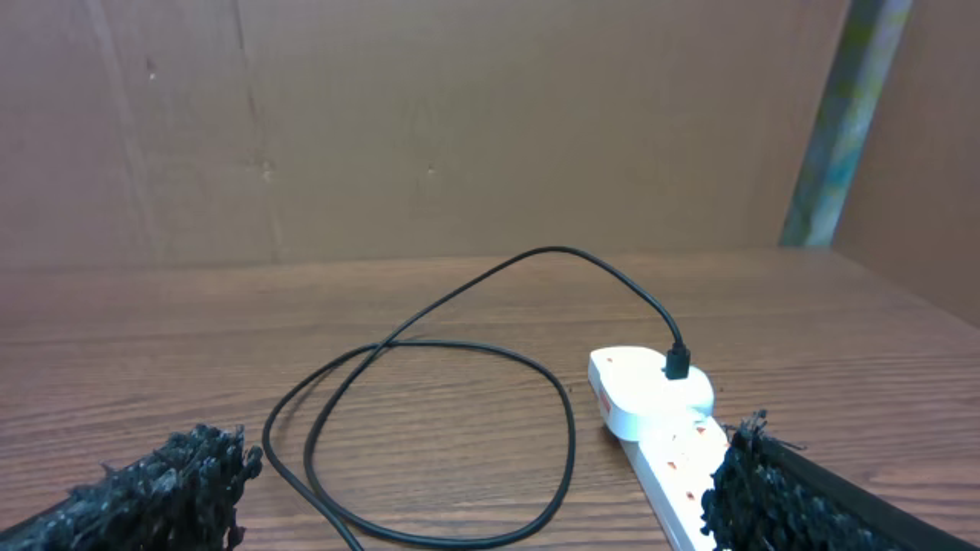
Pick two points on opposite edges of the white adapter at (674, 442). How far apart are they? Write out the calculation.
True span ≈ 6.2 cm
Edge pixels: (630, 459), (719, 426)
Span in pixels = √((719 - 630)² + (459 - 426)²) = 95 px
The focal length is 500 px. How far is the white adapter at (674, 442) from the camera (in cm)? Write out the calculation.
Depth = focal length · true span / span in pixels = 500 · 6.2 / 95 = 32.6 cm
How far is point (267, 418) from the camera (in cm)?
36.7
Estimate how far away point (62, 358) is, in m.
0.435
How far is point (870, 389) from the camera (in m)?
0.401
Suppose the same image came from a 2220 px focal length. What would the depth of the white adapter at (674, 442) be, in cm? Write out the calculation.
Depth = focal length · true span / span in pixels = 2220 · 6.2 / 95 = 144.9 cm
